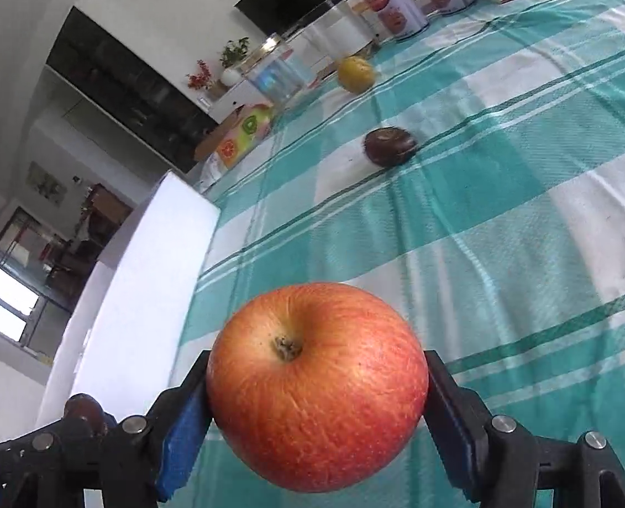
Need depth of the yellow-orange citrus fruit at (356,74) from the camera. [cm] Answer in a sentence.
Relative to the camera, the yellow-orange citrus fruit at (356,74) sits at a depth of 37.5 cm.
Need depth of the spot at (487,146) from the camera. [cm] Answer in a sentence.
Relative to the camera, the spot at (487,146) sits at a depth of 20.4 cm.
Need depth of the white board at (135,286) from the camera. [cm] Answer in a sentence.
Relative to the camera, the white board at (135,286) sits at a depth of 33.5 cm.
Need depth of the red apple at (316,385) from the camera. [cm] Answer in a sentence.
Relative to the camera, the red apple at (316,385) sits at a depth of 7.5 cm.
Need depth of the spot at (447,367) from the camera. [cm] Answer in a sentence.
Relative to the camera, the spot at (447,367) sits at a depth of 14.4 cm.
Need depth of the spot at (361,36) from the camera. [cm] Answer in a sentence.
Relative to the camera, the spot at (361,36) sits at a depth of 44.5 cm.
